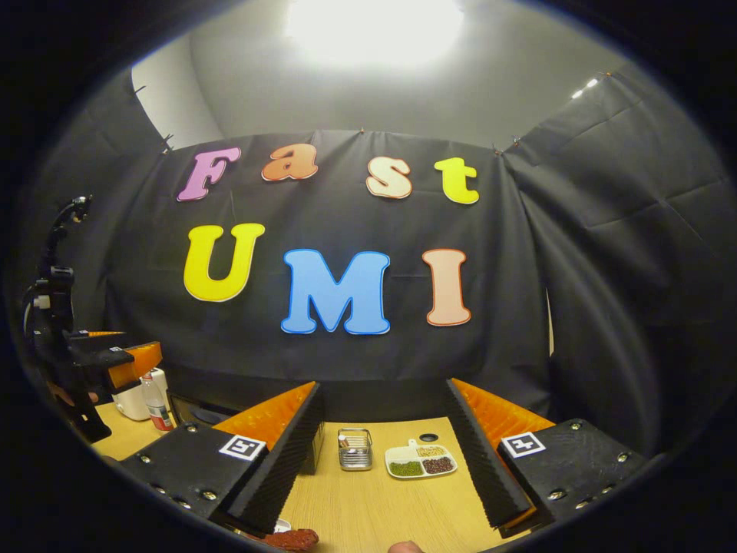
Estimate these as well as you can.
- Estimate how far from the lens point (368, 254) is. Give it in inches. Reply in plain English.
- From the lens, point (368, 254) is about 31.9 inches away.
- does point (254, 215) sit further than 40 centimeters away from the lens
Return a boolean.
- true
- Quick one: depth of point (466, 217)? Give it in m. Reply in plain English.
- Along the camera's viewing axis, point (466, 217) is 0.904 meters out.
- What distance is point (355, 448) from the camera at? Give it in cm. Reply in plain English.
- The depth of point (355, 448) is 40.4 centimeters.
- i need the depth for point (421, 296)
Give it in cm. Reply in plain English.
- From the lens, point (421, 296) is about 78.4 centimeters away.
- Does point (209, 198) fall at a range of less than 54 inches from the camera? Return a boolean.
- true
